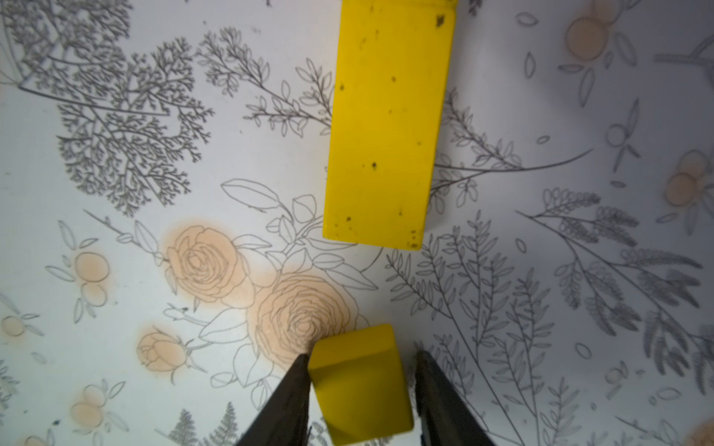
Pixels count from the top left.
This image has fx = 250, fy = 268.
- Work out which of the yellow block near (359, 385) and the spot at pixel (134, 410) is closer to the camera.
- That's the yellow block near (359, 385).
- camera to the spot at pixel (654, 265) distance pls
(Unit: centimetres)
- I'd estimate 9.0 cm.
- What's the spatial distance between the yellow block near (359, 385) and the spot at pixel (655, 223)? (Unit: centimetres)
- About 11.5 cm.
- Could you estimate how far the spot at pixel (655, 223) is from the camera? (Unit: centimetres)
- Looks like 8.7 cm.
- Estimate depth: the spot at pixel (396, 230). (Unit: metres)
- The camera is 0.075 m from the spot at pixel (396, 230).
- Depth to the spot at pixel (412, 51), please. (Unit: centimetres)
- Around 6.7 cm.
